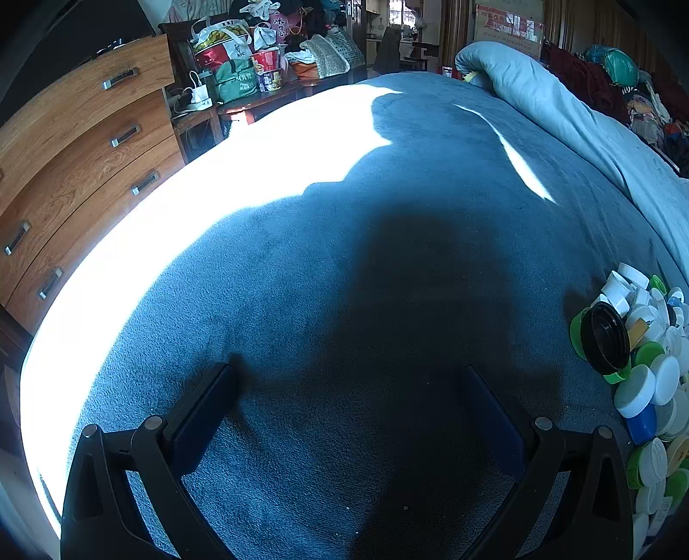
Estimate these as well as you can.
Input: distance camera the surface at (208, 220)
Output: 0.166 m.
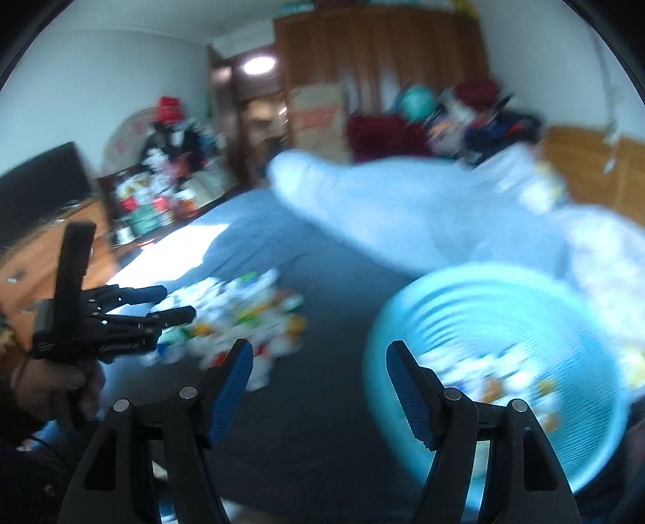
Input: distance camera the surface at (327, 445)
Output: 0.245 m.
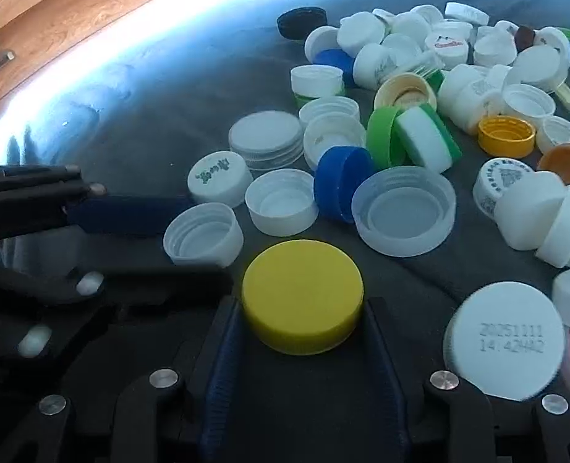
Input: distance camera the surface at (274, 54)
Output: 0.279 m.
